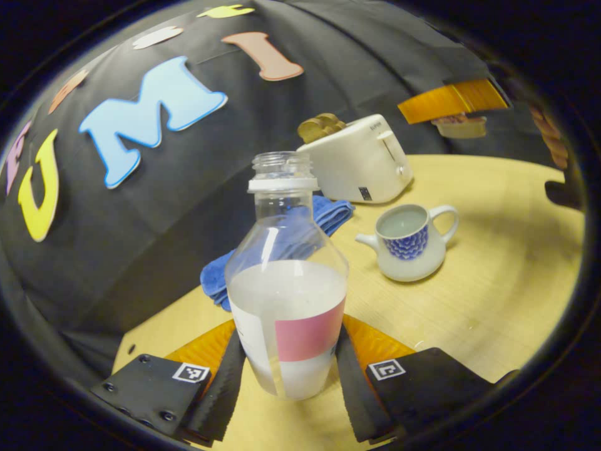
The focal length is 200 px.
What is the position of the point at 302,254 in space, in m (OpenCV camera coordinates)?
(0.001, 0.014, 0.085)

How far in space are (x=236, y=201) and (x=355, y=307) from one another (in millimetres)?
349

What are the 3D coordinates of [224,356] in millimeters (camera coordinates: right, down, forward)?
(-38, 77, 77)

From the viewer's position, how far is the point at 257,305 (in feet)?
0.257

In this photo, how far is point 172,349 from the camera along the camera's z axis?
0.283 m

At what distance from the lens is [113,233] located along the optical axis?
1.106ft

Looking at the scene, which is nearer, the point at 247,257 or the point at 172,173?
the point at 247,257

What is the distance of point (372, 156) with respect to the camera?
31.3 centimetres

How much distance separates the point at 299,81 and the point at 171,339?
79.4cm

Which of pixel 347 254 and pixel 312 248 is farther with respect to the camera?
pixel 347 254

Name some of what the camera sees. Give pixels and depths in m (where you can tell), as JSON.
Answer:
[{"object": "table", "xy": [496, 263]}, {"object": "teapot", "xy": [410, 243], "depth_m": 0.181}, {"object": "water bottle", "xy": [287, 282]}]

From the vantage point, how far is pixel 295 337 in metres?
0.080

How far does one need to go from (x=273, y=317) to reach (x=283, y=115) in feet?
1.620

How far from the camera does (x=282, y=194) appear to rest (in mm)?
87

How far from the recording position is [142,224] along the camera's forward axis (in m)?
0.364

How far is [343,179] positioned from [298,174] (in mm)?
311

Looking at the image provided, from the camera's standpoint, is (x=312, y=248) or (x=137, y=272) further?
(x=137, y=272)

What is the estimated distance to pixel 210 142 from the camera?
379 mm
